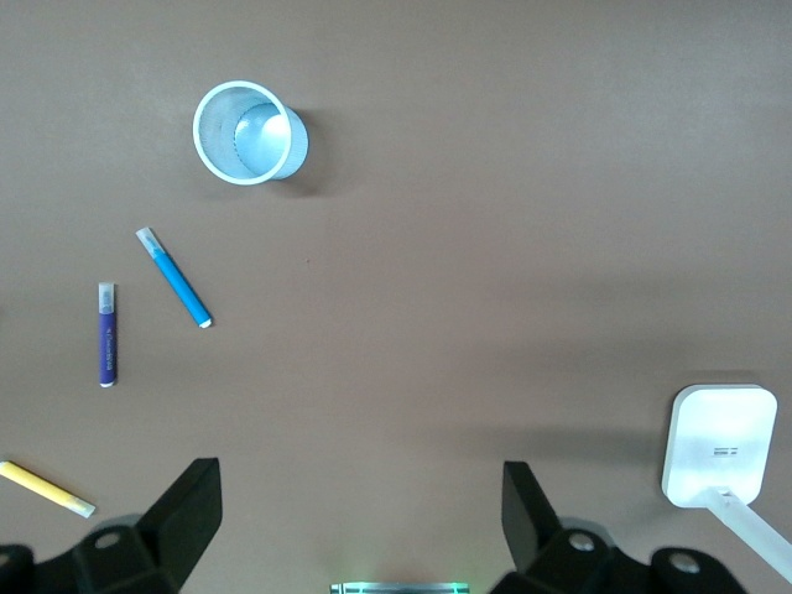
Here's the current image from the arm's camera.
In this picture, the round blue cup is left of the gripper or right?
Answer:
left
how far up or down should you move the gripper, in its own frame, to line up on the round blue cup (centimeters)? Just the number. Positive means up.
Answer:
19.1
